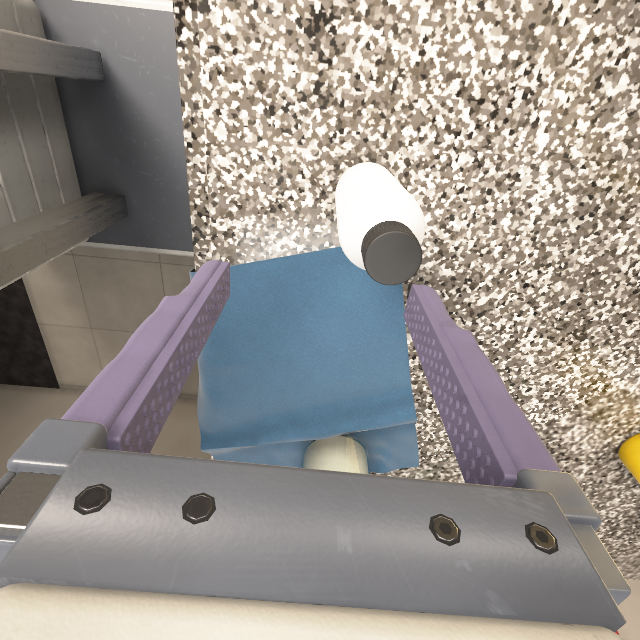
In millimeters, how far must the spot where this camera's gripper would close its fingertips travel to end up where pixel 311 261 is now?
195

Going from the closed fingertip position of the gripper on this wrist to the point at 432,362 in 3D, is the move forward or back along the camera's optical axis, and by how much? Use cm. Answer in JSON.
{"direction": "back", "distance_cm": 3.9}

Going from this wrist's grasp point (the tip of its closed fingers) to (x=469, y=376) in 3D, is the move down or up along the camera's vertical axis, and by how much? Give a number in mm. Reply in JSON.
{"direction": "down", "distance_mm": 30}

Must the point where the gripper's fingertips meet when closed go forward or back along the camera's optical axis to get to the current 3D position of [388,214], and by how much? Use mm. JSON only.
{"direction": "forward", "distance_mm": 37}

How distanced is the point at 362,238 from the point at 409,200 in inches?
1.45

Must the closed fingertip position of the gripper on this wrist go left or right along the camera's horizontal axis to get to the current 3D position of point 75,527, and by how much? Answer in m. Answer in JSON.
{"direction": "left", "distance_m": 0.033}

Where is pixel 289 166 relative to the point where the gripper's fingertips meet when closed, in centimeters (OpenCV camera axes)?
(-2.6, -11.8, 14.9)

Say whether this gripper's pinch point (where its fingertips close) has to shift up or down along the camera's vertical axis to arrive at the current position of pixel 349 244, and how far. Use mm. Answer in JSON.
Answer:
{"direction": "up", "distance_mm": 32}

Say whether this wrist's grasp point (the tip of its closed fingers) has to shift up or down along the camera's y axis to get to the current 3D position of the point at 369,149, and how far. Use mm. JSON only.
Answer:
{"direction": "up", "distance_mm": 129}

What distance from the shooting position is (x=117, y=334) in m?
1.427

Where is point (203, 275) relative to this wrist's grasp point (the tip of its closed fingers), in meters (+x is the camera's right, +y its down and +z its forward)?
(-0.046, -0.004, -0.023)

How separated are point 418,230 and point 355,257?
4.0 centimetres

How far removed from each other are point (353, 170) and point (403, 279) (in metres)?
0.140

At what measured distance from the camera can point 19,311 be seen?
4.511 ft

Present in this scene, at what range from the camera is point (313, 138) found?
0.305m

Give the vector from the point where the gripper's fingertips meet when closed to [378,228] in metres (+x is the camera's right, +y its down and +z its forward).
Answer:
(0.030, -0.034, 0.023)

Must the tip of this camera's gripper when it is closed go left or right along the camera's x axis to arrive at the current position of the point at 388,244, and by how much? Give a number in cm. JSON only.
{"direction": "right", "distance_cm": 3.5}

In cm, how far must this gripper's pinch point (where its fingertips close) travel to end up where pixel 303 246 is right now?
19.4

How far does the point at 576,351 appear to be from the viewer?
408 millimetres

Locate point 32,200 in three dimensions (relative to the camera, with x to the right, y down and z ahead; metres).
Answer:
(-0.613, -0.255, 0.783)
